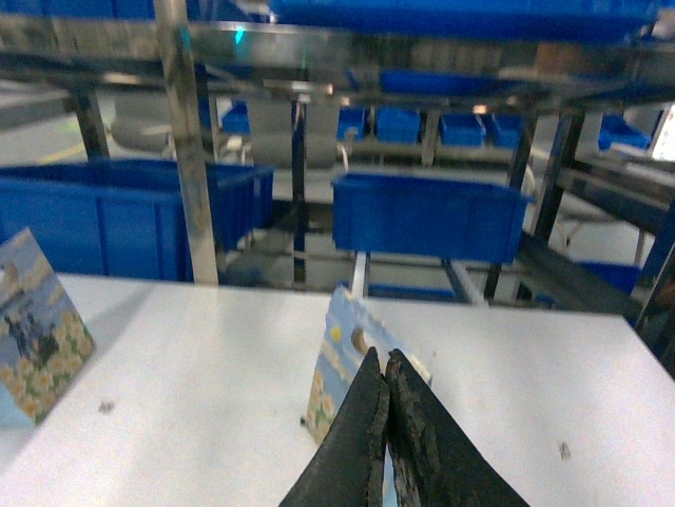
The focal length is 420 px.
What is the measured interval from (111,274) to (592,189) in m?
1.042

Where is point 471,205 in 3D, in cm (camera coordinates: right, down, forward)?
(29.3, -13.1, 97.4)

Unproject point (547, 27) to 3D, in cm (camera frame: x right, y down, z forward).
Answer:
(22.4, -25.9, 46.2)

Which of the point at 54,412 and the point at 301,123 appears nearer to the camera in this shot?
the point at 54,412

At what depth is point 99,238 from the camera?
2.298ft

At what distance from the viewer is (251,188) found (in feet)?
3.522

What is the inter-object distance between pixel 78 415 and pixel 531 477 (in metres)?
0.452

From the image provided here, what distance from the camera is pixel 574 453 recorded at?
1.390 feet

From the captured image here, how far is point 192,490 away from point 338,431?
0.369 metres

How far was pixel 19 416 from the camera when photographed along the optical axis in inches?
15.88

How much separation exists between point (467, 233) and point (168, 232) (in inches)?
25.94

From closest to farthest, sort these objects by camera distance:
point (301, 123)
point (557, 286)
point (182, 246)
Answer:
point (182, 246) → point (557, 286) → point (301, 123)

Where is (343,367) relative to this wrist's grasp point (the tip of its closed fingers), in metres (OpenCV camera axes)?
(-0.011, 0.067, 0.258)

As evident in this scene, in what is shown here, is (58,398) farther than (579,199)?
No

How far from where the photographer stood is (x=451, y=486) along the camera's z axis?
0.062 meters

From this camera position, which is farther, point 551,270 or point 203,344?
point 551,270

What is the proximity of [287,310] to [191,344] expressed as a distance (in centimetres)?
13.8

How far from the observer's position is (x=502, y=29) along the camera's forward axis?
0.470 m

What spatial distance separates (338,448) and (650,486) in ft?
1.557

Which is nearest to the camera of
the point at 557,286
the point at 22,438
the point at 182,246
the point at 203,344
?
the point at 22,438

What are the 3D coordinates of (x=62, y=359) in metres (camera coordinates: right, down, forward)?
(-0.310, 0.107, 0.459)

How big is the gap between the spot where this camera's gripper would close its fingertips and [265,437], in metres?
0.360

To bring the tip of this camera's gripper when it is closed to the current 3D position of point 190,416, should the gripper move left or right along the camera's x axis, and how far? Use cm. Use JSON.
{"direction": "left", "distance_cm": 17.0}

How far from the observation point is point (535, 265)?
3.363 feet

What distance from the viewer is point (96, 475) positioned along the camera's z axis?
0.375 metres

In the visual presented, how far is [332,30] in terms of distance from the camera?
18.16 inches

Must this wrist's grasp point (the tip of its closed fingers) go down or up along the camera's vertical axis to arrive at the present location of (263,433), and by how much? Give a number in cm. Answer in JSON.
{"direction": "down", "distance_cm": 14.9}
